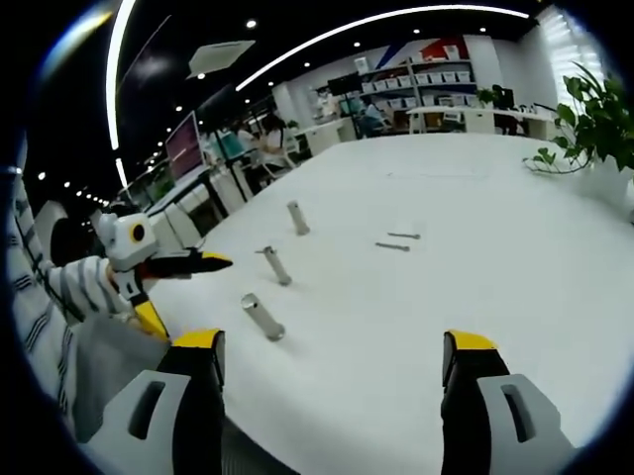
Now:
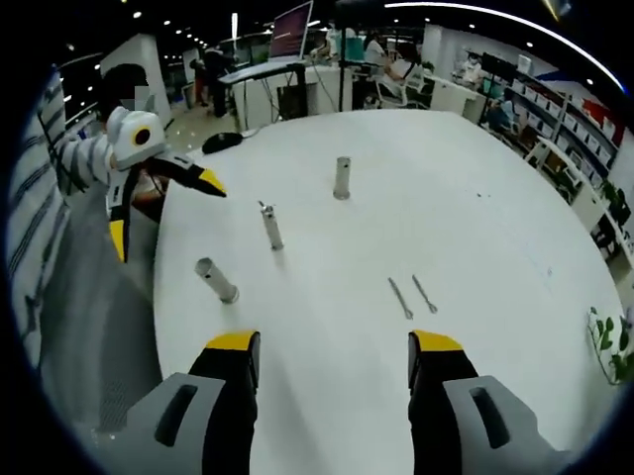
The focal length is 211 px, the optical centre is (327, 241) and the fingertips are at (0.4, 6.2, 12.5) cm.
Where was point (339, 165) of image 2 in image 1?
[291, 209]
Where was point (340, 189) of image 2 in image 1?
[301, 227]
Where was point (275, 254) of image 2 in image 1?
[288, 287]
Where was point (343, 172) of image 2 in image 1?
[297, 212]
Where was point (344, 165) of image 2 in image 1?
[294, 206]
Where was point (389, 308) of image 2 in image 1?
[388, 258]
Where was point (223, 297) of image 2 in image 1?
[270, 334]
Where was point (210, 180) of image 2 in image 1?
[214, 256]
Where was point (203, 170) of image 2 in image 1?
[202, 252]
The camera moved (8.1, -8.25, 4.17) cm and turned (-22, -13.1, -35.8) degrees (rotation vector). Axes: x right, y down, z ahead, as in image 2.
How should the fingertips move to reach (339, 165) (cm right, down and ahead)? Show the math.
In image 1: (291, 209)
Lens distortion: small
Without the rotation = (291, 209) rotated by (22, 13.1, 35.8) degrees = (392, 119)
Disparity in x = 392 - 339 = 53 px
Pixels from centre = 392 - 327 = 65 px
Depth = (focal length * move right - pixels from centre * move ahead) / disparity = (211 * 8.1 - 65 * 4.17) / 53 = (1709.1 - 271.05) / 53 = 1438.05 / 53 = 27.1 cm
Right of the camera ~ 1.6 cm
Down from the camera ~ -10.3 cm
Offset = (right, down, depth) - fingertips = (1.6, -10.3, 27.1) - (0.4, 6.2, 12.5) = (1.2, -16.5, 14.6) cm
Would the fingertips close on that exact spot? no
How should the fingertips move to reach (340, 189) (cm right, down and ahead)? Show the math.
In image 1: (301, 227)
Lens distortion: small
Without the rotation = (301, 227) rotated by (22, 13.1, 35.8) degrees = (388, 145)
Disparity in x = 388 - 340 = 48 px
Pixels from centre = 388 - 327 = 61 px
Depth = (focal length * move right - pixels from centre * move ahead) / disparity = (211 * 8.1 - 61 * 4.17) / 48 = (1709.1 - 254.37) / 48 = 1454.73 / 48 = 30.3 cm
Right of the camera ~ 1.9 cm
Down from the camera ~ -7.7 cm
Offset = (right, down, depth) - fingertips = (1.9, -7.7, 30.3) - (0.4, 6.2, 12.5) = (1.5, -13.9, 17.8) cm
Would the fingertips close on that exact spot? no
